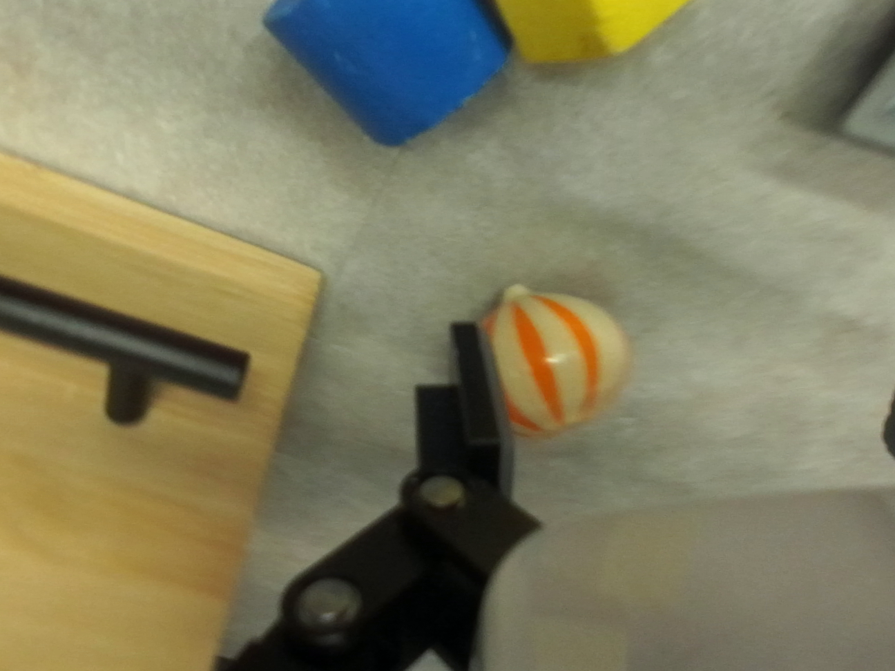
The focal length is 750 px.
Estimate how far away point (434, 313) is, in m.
0.264
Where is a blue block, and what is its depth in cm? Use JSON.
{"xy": [383, 23], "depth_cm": 15.8}
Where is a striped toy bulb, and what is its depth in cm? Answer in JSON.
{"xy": [558, 339], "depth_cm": 21.9}
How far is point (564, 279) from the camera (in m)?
0.245
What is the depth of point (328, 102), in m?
0.207
